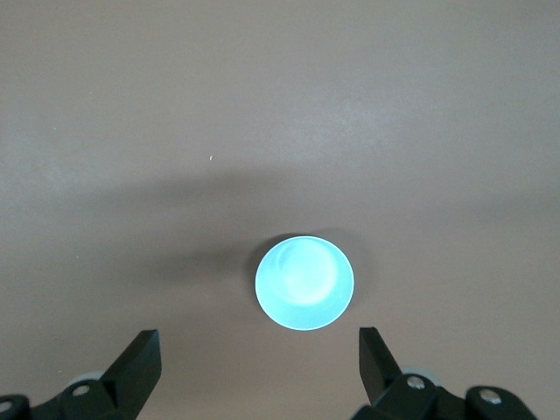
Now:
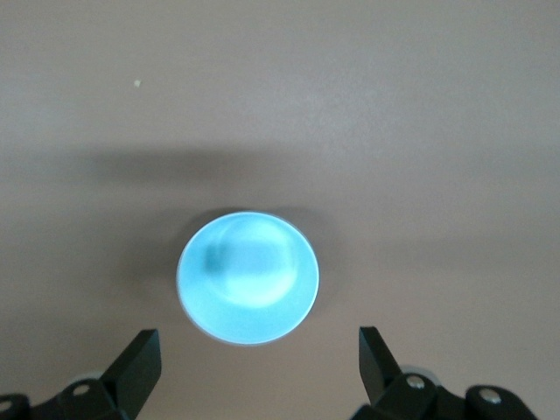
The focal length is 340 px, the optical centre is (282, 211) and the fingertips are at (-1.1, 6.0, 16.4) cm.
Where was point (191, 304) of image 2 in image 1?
[264, 304]
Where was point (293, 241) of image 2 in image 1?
[333, 255]
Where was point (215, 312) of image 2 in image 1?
[281, 309]
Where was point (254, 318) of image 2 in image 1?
[309, 311]
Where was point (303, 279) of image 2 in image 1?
[342, 282]
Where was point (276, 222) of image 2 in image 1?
[320, 242]
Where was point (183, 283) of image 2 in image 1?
[258, 290]
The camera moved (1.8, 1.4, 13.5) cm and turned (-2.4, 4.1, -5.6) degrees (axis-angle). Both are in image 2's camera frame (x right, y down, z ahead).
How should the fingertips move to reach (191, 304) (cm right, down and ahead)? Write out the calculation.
Same point in image 1: (264, 304)
Lens distortion: small
Without the rotation = (264, 304) rotated by (2.4, -4.1, 5.6) degrees = (232, 286)
Shift in x = 232 − 191 = 41 px
Pixels from centre = 232 − 282 = -50 px
Depth = (focal length × move right − pixels from centre × move ahead) / shift = (340 × 1.8 − (-50) × 13.5) / 41 = (612 − (-675)) / 41 = 1287 / 41 = 31.4 cm
Right of the camera = (x − centre x) × depth / focal length = (191 − 282) × 31.4 / 340 = -8.4 cm
Down from the camera = (y − centre y) × depth / focal length = (304 − 211) × 31.4 / 340 = 8.6 cm
Offset = (right, down, depth) − fingertips = (-8.4, 8.6, 31.4) − (-1.1, 6.0, 16.4) = (-7.3, 2.6, 15.0) cm
Between the fingers? no
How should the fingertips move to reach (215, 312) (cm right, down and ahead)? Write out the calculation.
Same point in image 1: (281, 309)
Lens distortion: small
Without the rotation = (281, 309) rotated by (2.4, -4.1, 5.6) degrees = (248, 292)
Shift in x = 248 − 215 = 33 px
Pixels from centre = 248 − 282 = -34 px
Depth = (focal length × move right − pixels from centre × move ahead) / shift = (340 × 1.8 − (-34) × 13.5) / 33 = (612 − (-459)) / 33 = 1071 / 33 = 32.5 cm
Right of the camera = (x − centre x) × depth / focal length = (215 − 282) × 32.5 / 340 = -6.4 cm
Down from the camera = (y − centre y) × depth / focal length = (312 − 211) × 32.5 / 340 = 9.7 cm
Offset = (right, down, depth) − fingertips = (-6.4, 9.7, 32.5) − (-1.1, 6.0, 16.4) = (-5.3, 3.7, 16.1) cm
Between the fingers? no
